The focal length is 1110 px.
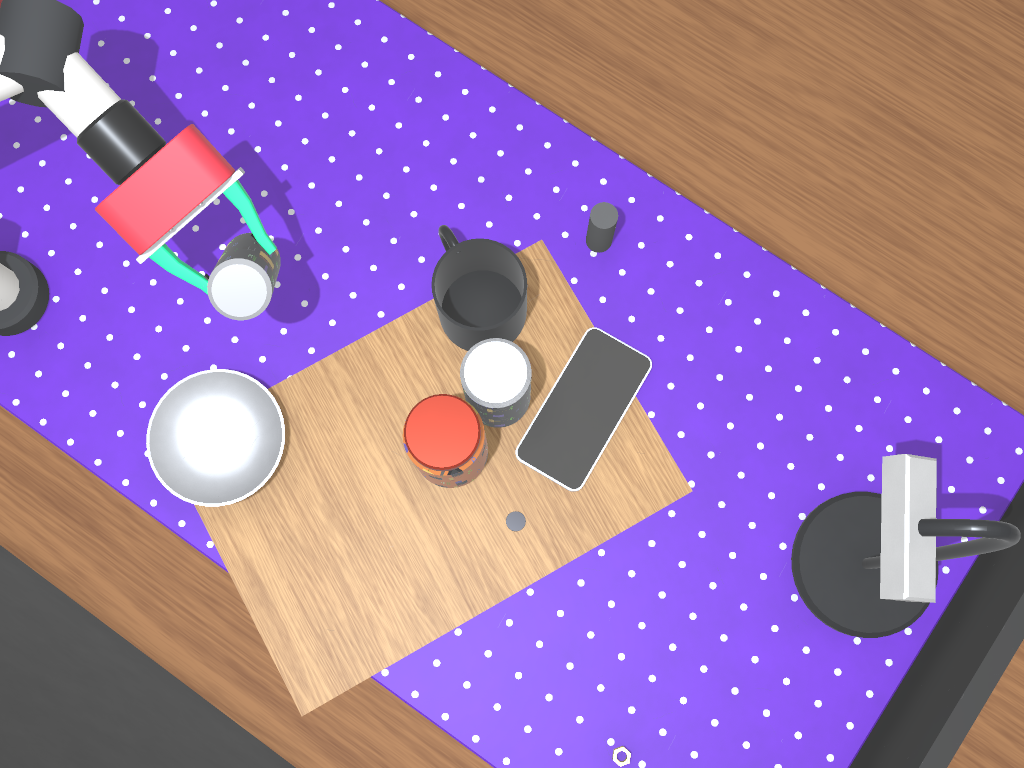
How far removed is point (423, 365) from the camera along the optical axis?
3.760ft

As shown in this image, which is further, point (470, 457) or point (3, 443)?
point (3, 443)

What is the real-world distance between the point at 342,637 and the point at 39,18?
61.6 cm

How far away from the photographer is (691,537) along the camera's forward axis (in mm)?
1110

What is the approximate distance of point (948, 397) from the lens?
3.726 ft

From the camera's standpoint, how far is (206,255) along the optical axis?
1.172 meters

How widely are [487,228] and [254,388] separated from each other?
0.964ft

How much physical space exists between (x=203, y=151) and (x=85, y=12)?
1.389ft

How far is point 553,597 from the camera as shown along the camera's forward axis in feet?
3.608

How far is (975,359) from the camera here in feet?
6.733

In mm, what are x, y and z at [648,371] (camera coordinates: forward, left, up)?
(1135, -140, 13)

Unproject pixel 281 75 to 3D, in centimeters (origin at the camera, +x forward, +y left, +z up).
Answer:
(121.1, 25.1, 33.7)

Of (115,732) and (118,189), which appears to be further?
(115,732)

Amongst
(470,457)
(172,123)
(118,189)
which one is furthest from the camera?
(172,123)

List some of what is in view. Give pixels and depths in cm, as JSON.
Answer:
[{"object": "phone", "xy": [583, 409], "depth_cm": 112.7}, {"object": "mug", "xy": [479, 290], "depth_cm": 115.7}]

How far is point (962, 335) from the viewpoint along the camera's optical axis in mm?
2061

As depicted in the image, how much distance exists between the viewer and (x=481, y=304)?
1154 mm

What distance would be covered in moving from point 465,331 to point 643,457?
226 mm
